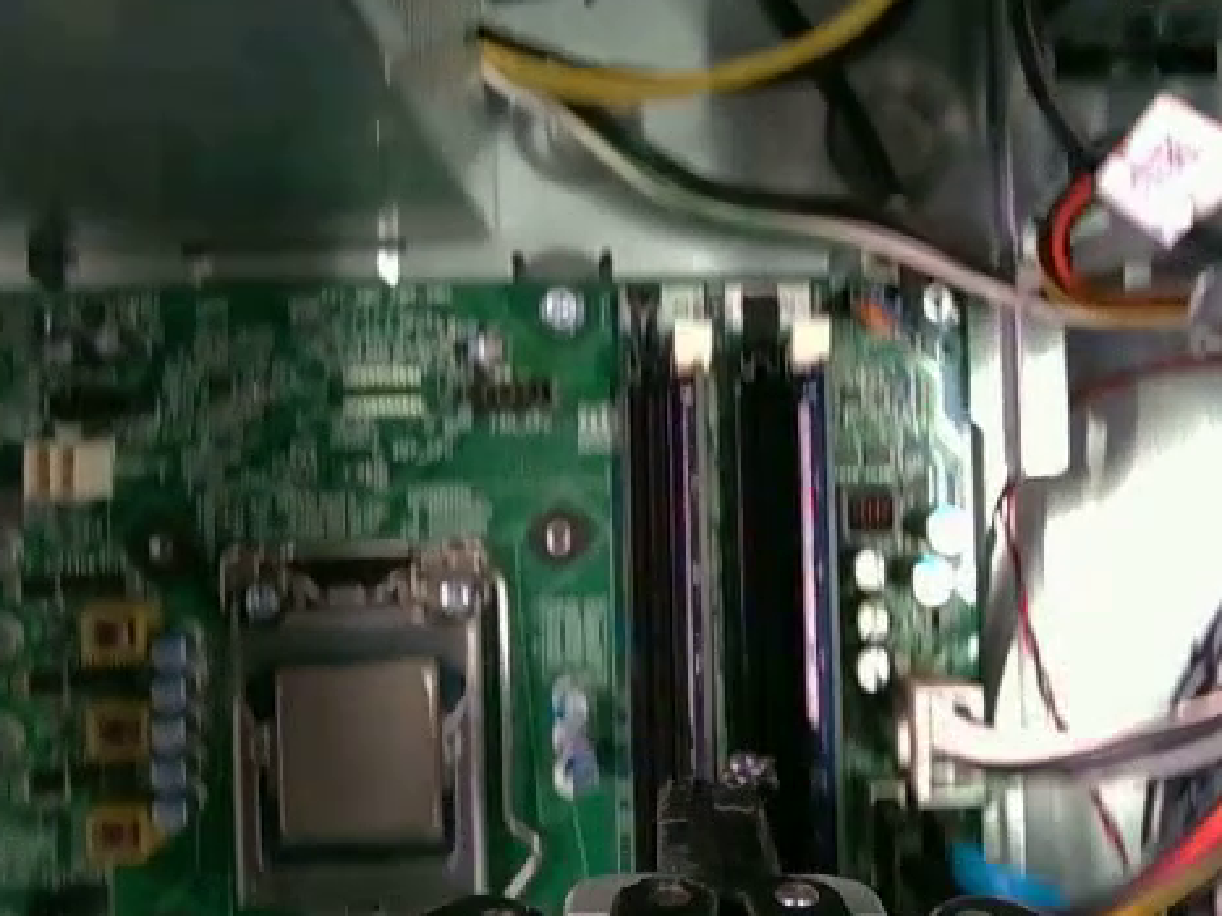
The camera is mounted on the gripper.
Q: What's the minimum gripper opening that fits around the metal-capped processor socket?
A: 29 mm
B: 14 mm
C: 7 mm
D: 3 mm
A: A
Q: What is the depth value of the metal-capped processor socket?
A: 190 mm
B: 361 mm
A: A
